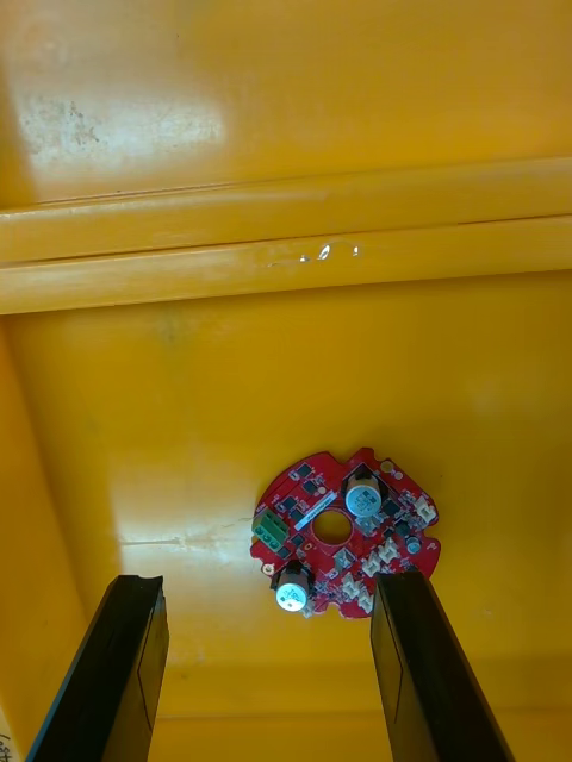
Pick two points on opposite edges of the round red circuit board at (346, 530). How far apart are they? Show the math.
True size: about 9.2 cm
Endpoints: (269, 578), (418, 486)
Size in pixels = sqrt((418 - 269)^2 + (578 - 486)^2) = 175 px
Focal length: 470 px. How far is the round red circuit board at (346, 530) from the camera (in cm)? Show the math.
Depth = focal length * true size / size in pixels = 470 * 9.2 / 175 = 24.7 cm
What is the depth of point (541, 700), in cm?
27.3
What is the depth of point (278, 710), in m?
0.285
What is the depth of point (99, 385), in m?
0.223
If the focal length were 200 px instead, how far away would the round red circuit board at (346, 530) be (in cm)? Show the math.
Depth = focal length * true size / size in pixels = 200 * 9.2 / 175 = 10.5 cm
